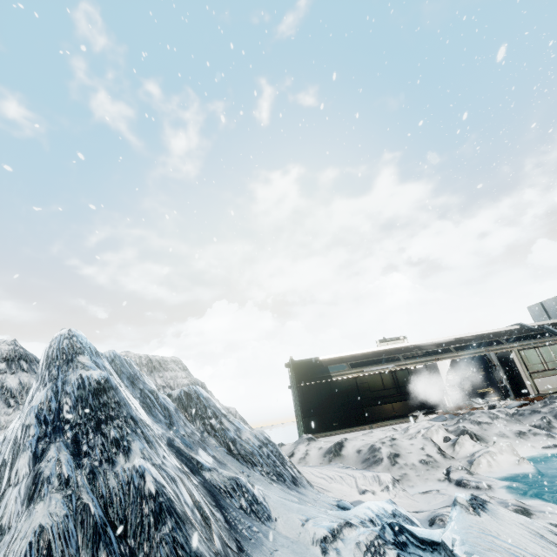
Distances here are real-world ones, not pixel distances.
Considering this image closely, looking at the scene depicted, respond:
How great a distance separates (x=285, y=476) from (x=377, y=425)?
11.4 meters

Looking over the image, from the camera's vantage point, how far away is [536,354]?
1777 cm

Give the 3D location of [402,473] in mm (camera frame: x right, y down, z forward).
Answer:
(4237, 6676, 9516)

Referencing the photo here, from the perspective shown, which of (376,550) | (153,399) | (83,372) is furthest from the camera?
(153,399)

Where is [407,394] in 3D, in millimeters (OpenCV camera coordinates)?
(7817, 7027, 16844)

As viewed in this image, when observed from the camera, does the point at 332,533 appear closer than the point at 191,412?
Yes

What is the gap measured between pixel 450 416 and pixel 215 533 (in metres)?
15.6

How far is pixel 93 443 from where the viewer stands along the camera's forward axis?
410cm

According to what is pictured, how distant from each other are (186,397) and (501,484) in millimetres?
9476

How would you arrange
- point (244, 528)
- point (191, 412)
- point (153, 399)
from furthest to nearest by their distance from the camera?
point (191, 412)
point (153, 399)
point (244, 528)

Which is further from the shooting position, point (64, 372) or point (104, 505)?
point (64, 372)

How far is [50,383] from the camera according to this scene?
205 inches

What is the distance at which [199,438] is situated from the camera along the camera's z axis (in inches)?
255

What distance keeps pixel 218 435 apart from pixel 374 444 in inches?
298

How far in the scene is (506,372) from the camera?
1748 cm

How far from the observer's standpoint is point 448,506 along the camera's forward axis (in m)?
6.70

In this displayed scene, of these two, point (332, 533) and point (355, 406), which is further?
point (355, 406)

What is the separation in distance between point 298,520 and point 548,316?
33.6m

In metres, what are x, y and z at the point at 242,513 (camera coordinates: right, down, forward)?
(-0.57, 3.70, 4.38)

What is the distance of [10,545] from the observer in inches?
119

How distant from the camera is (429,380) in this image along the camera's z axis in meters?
17.3

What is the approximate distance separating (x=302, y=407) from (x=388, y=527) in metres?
13.3

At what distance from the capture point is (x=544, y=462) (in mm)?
9820
